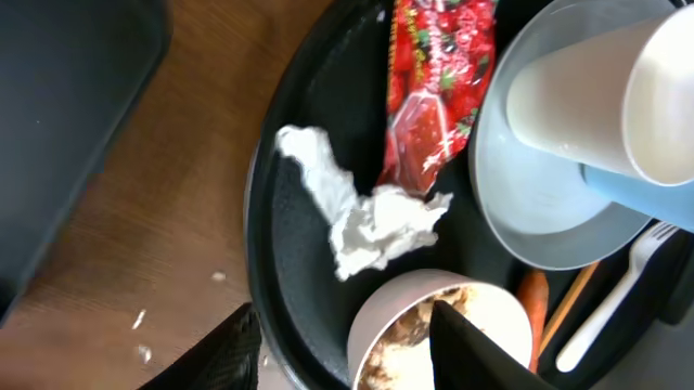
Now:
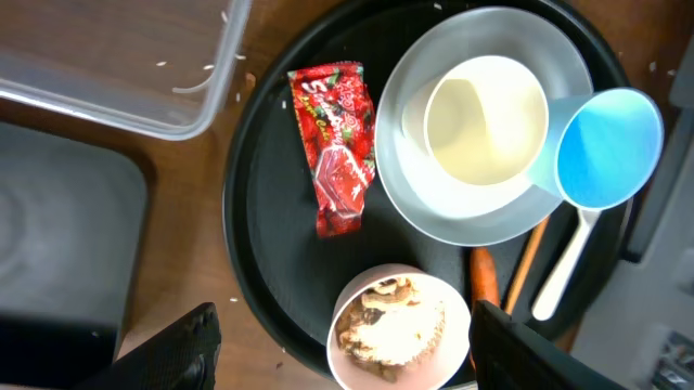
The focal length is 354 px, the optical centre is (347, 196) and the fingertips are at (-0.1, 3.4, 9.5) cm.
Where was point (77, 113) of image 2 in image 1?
out of view
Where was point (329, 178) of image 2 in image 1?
[404, 134]
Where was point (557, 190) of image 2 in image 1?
out of view
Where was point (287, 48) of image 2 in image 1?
out of view
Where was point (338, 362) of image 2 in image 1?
out of view
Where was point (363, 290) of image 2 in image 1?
[421, 300]
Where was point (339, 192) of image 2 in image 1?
[410, 157]
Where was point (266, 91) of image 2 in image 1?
out of view
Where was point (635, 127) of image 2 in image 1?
out of view
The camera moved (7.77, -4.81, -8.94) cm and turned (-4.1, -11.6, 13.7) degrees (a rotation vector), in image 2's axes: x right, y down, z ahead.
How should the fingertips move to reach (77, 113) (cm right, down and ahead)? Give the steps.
In image 1: out of view, so can't triangulate
Depth by eye ~ 16.8 cm
Right of the camera ~ -13.0 cm
Down from the camera ~ -4.0 cm
From the fingertips = (right, down, depth) - fingertips = (-13.0, -4.0, 16.8) - (-0.1, 3.4, 9.5) = (-12.9, -7.4, 7.3) cm
Is that point where the fingertips would close? no
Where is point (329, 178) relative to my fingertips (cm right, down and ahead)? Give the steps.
In image 1: (404, 134)
Lens distortion: small
Without the rotation = (404, 134) rotated by (4.1, 11.6, -13.7) degrees = (461, 82)
Parallax in x = 461 - 329 = 132 px
Pixels from centre = 461 - 347 = 114 px
Depth = (focal length * move right - pixels from centre * move ahead) / parallax = (354 * 7.77 - 114 * (-8.94)) / 132 = (2750.58 - (-1019.16)) / 132 = 3769.74 / 132 = 28.6 cm
Right of the camera = (x - centre x) * depth / focal length = (329 - 347) * 28.6 / 354 = -1.5 cm
Down from the camera = (y - centre y) * depth / focal length = (178 - 196) * 28.6 / 354 = -1.5 cm
From the fingertips = (right, down, depth) - fingertips = (-1.5, -1.5, 28.6) - (-0.1, 3.4, 9.5) = (-1.4, -4.9, 19.1) cm
Is that point where the fingertips would close? no
